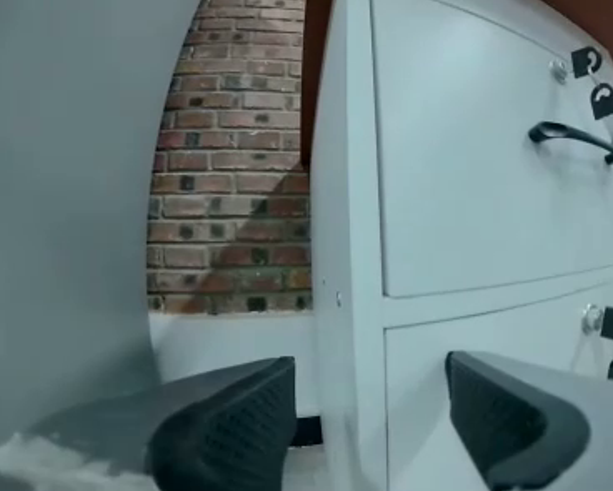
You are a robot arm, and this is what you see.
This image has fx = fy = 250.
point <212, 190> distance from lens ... 62.3 centimetres
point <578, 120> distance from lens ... 10.0 centimetres
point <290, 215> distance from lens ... 62.8 centimetres
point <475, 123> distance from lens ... 9.8 centimetres
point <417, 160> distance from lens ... 9.6 centimetres
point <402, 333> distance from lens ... 9.4 centimetres
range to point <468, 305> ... 9.5 centimetres
